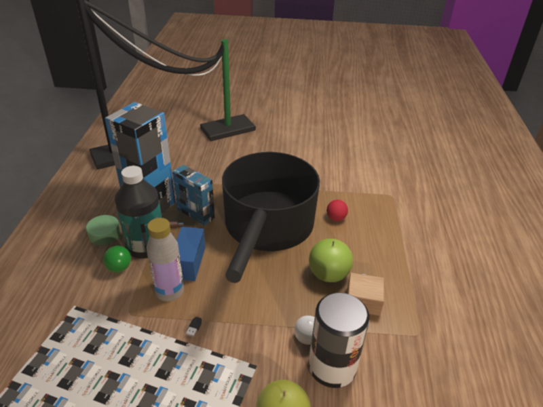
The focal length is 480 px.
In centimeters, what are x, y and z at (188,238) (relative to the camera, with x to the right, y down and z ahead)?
(-13.6, 5.7, 79.3)

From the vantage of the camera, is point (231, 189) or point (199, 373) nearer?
point (199, 373)

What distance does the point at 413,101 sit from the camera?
50.53 inches

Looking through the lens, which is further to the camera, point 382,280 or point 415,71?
point 415,71

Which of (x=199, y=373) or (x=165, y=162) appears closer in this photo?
(x=199, y=373)

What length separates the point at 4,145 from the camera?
2552 millimetres

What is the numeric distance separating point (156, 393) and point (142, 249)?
251mm

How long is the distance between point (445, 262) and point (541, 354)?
198mm

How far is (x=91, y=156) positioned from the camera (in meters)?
1.048

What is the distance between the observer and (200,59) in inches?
39.64

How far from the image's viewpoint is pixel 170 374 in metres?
0.653

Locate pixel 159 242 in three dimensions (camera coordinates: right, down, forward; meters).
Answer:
(-0.156, 0.055, 0.679)

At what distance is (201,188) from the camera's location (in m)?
0.829

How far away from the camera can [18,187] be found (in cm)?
228.0

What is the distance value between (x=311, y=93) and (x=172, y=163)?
46.8cm

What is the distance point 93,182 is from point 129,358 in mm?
433

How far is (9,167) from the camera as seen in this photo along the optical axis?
240.0 cm

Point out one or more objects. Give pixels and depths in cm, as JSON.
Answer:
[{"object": "block", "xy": [191, 251], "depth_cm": 77.0}, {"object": "ball", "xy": [337, 209], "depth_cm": 87.7}, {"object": "box", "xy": [194, 194], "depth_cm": 85.1}, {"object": "can", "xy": [337, 339], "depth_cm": 57.3}]
